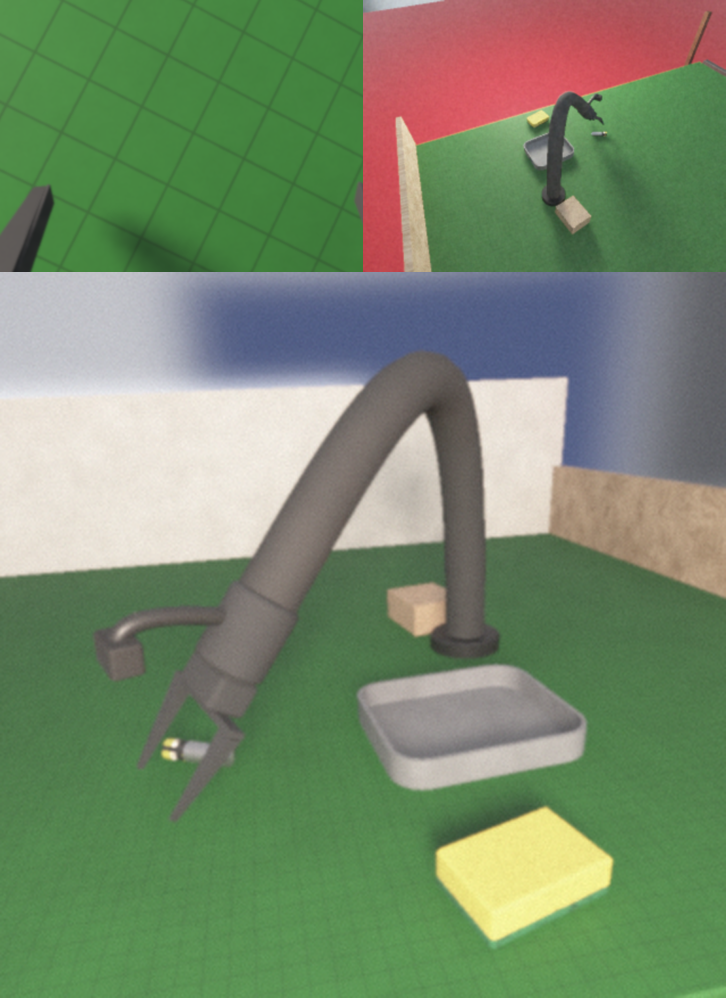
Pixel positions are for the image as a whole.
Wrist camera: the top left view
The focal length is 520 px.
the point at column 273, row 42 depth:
13.5 cm
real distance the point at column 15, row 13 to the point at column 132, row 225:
5.9 cm
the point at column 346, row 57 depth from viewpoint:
13.7 cm
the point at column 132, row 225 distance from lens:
12.9 cm
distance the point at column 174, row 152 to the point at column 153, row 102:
1.4 cm
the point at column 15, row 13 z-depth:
12.7 cm
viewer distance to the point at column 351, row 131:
13.7 cm
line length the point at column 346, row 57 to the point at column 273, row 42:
2.0 cm
